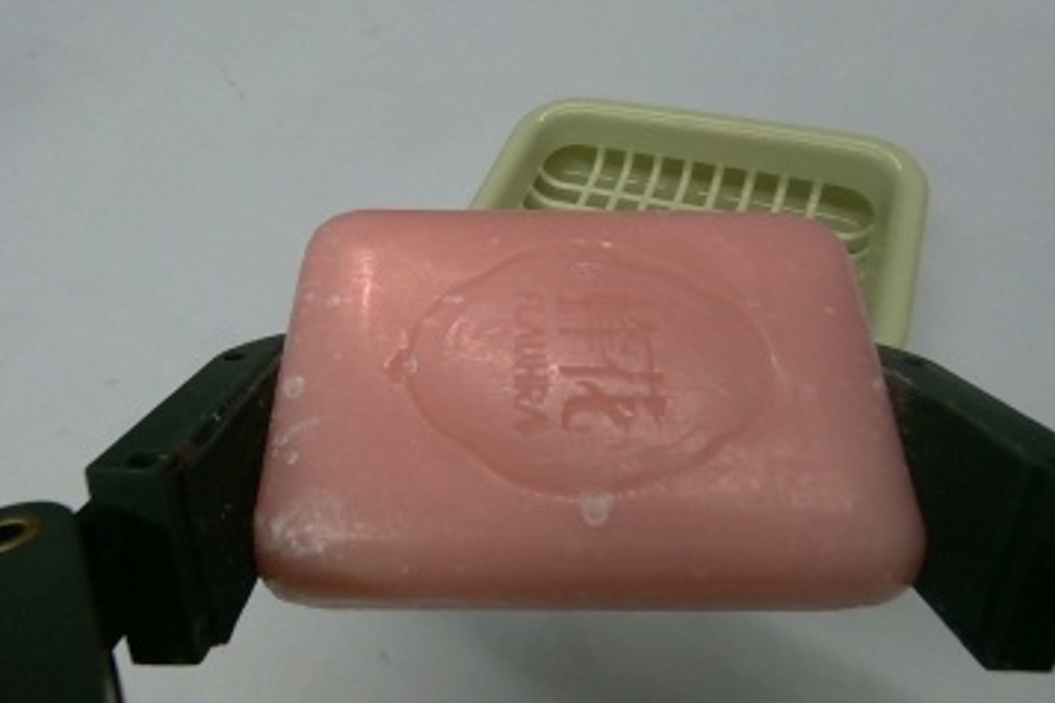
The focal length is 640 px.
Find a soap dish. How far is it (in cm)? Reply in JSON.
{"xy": [595, 155], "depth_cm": 21.9}
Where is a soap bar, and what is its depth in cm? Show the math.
Pixel: (583, 417)
Edges: (276, 410), (888, 410)
Apparent size = 888 - 276 = 612 px
True size ~ 7.2 cm
Distance = focal length * true size / apparent size = 640 * 7.2 / 612 = 7.5 cm
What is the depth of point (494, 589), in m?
0.07
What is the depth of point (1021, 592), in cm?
6.5
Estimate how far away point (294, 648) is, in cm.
16.7
